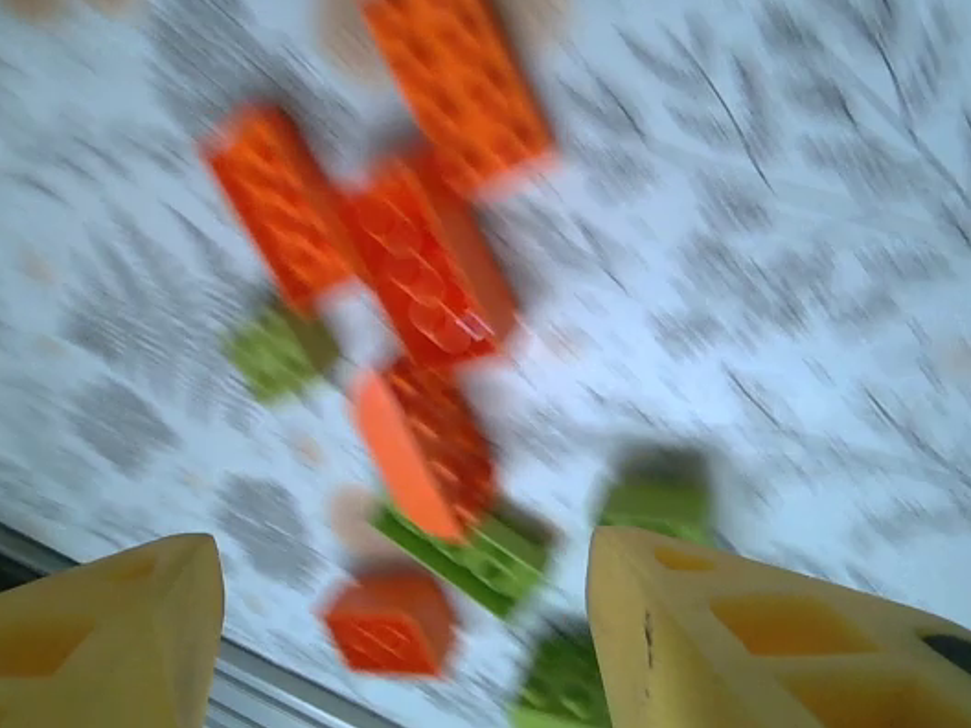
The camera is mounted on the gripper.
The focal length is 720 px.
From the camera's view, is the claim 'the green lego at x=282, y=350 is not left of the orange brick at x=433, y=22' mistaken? Yes
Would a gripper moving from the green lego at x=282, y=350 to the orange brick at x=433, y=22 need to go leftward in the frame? No
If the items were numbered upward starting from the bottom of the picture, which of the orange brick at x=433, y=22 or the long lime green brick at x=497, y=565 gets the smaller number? The long lime green brick
